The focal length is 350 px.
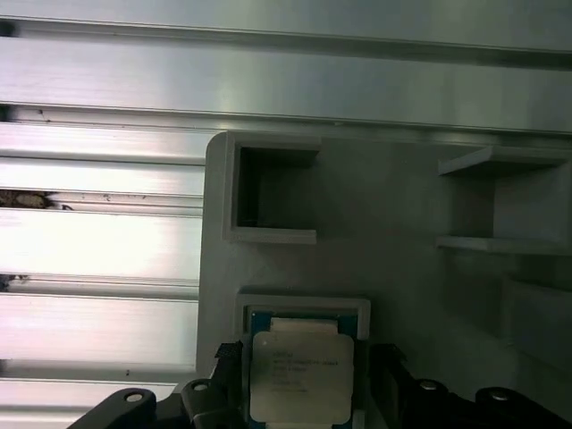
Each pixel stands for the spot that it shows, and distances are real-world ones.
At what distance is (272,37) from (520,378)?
7.86 inches

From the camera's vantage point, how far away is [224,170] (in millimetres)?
159

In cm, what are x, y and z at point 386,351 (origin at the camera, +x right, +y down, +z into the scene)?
(3.7, 4.9, 13.1)

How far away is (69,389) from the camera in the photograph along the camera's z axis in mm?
165

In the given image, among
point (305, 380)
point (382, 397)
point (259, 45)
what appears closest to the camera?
point (382, 397)

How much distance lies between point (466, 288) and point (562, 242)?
0.047 metres

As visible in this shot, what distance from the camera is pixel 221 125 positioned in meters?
0.167

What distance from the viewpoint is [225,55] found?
0.545ft

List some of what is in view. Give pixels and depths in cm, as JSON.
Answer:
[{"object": "cpu", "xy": [299, 376], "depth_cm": 14.6}]

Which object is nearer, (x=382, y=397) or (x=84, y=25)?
(x=382, y=397)

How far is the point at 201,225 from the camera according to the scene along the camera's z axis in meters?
0.165

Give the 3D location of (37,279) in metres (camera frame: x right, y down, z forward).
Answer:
(-0.117, 0.028, 0.165)

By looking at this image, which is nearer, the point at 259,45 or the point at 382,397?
the point at 382,397

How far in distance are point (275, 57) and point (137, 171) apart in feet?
0.278

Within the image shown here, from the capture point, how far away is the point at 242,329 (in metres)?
0.148

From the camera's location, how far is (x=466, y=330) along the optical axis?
0.163 meters

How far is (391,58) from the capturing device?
0.170 metres

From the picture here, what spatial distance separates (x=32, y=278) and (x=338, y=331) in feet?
0.472
